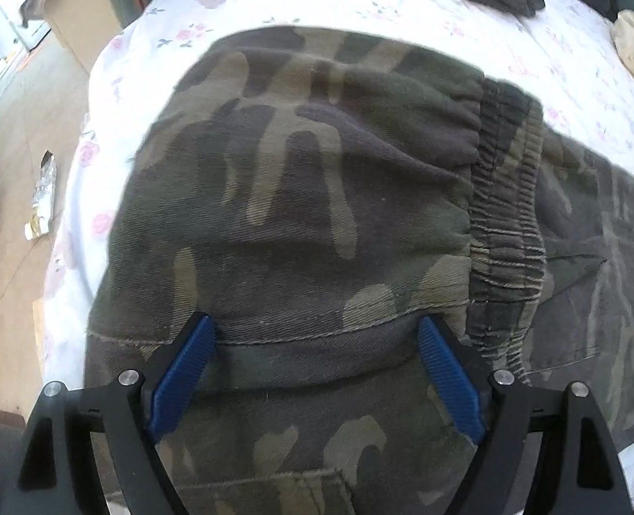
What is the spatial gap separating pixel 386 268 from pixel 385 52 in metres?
0.10

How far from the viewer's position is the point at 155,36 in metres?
0.19

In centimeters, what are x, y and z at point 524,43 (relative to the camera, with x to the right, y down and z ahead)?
(24.3, -24.1, 21.0)

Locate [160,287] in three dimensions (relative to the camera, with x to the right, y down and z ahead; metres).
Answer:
(-0.061, 0.012, 0.105)

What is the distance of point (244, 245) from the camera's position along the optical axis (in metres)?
0.10

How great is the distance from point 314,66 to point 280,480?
0.17m

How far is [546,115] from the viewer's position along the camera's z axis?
0.583 feet

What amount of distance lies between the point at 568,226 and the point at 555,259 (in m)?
0.03

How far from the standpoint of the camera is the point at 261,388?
0.344ft

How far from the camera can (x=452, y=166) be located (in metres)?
0.11

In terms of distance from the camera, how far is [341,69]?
4.31 inches

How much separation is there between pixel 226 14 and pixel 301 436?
0.33m

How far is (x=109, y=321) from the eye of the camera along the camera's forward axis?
10.7cm

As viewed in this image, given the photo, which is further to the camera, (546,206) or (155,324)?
(546,206)

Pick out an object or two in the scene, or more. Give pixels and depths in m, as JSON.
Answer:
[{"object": "camouflage pants", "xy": [294, 198], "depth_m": 0.101}, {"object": "elastic waistband", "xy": [507, 217], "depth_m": 0.112}]

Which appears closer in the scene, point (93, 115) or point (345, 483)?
point (345, 483)

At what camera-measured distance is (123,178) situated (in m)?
0.15

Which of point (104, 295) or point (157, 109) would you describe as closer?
point (104, 295)
